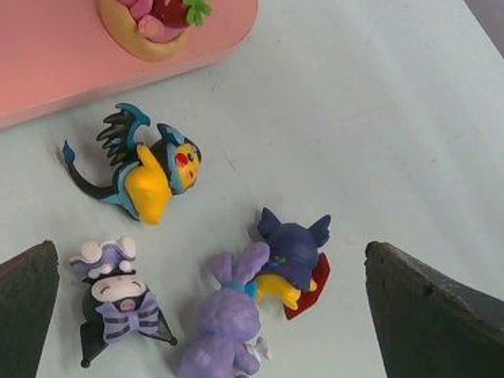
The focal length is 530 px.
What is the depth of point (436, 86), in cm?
56.8
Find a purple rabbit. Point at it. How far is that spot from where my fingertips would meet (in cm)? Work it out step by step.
Where the fingertips would meet: at (207, 255), depth: about 14.9 cm
Purple rabbit: at (217, 358), depth: about 27.2 cm
Ahead = object depth - fingertip depth = 27.2 - 14.9 = 12.3 cm
Right of the fingertips: about 0.3 cm
Down from the fingertips: about 6.8 cm
Straight-line distance = sqrt(ahead^2 + right^2 + down^2) = sqrt(12.3^2 + 0.3^2 + 6.8^2) = 14.1 cm
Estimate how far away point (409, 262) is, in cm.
12.3
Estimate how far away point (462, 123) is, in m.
0.56
